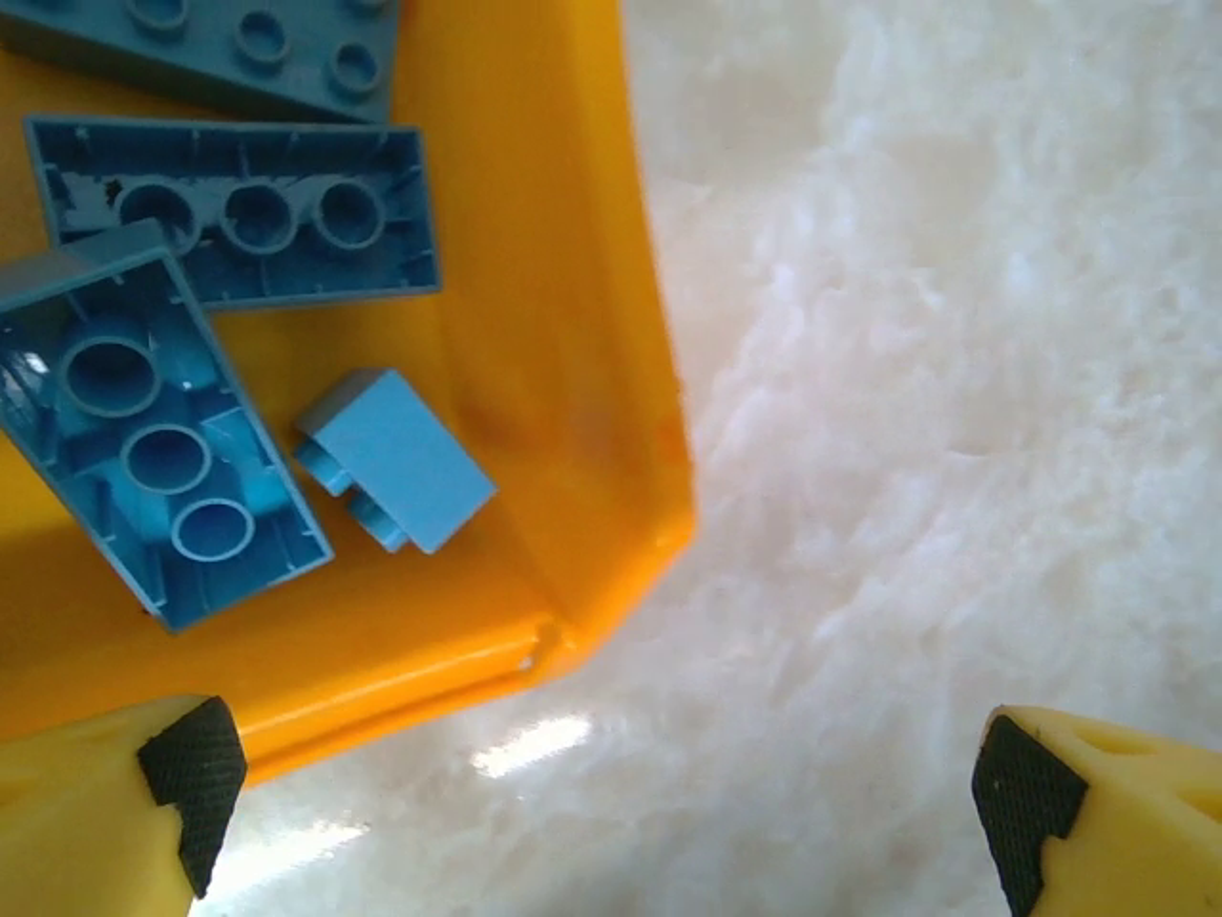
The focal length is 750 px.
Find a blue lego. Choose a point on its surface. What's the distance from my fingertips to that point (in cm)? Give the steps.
Where the fingertips would meet: at (604, 739), depth ≈ 9.4 cm
Blue lego: at (125, 405), depth ≈ 11.4 cm
Forward = object depth - fingertip depth = 11.4 - 9.4 = 2.0 cm
Right of the fingertips ≈ -7.3 cm
Down from the fingertips ≈ -4.3 cm
Straight-line distance = √(forward² + right² + down²) = √(2.0² + (-7.3)² + (-4.3)²) = 8.7 cm
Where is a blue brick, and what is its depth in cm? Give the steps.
Location: (252, 58)
Opposite edges: (50, 61), (392, 61)
Apparent size = 392 - 50 = 342 px
Physical size ≈ 5.8 cm
Depth = focal length × physical size / apparent size = 750 × 5.8 / 342 = 12.7 cm
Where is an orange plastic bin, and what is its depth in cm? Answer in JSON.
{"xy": [541, 352], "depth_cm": 13.3}
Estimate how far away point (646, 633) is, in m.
0.214
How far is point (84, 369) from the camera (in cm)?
11.3
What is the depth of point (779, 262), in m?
0.222
